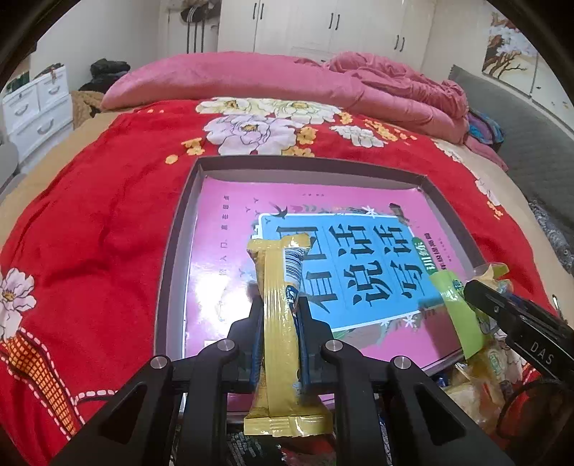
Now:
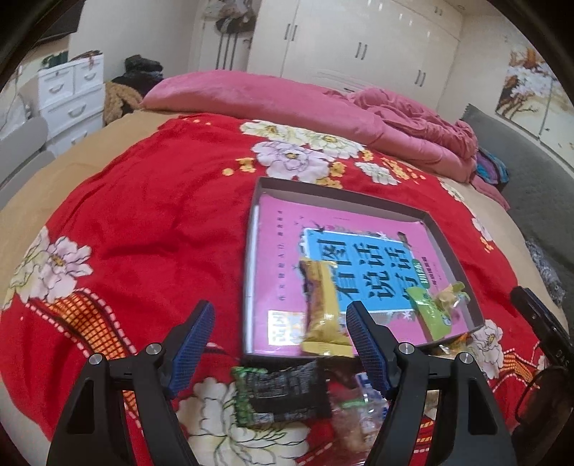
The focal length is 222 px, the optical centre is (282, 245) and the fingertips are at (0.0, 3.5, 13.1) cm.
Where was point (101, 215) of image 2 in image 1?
[43, 238]
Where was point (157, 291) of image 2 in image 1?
[82, 325]
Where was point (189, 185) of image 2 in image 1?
[123, 184]
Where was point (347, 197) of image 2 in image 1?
[319, 166]
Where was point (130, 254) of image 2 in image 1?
[68, 278]
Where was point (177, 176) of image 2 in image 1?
[116, 176]
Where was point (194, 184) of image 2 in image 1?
[129, 182]
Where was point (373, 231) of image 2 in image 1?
[357, 206]
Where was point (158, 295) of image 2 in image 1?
[82, 330]
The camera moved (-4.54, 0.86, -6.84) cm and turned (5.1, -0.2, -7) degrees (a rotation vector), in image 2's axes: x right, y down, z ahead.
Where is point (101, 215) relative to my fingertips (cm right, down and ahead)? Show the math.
In image 1: (43, 238)
Lens distortion: too large to triangulate
Estimated depth ≈ 21.0 cm
Right of the camera ≈ -23.0 cm
Down from the camera ≈ -3.9 cm
Offset = (right, down, depth) - fingertips = (-23.0, -3.9, 21.0) - (0.0, 3.5, 13.1) = (-23.0, -7.4, 7.9) cm
Between the fingers? no
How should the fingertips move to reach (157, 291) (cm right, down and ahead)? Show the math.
In image 1: (82, 325)
Lens distortion: too large to triangulate
Estimated depth ≈ 16.3 cm
Right of the camera ≈ -10.6 cm
Down from the camera ≈ 3.9 cm
Offset = (right, down, depth) - fingertips = (-10.6, 3.9, 16.3) - (0.0, 3.5, 13.1) = (-10.6, 0.4, 3.2) cm
Between the fingers? no
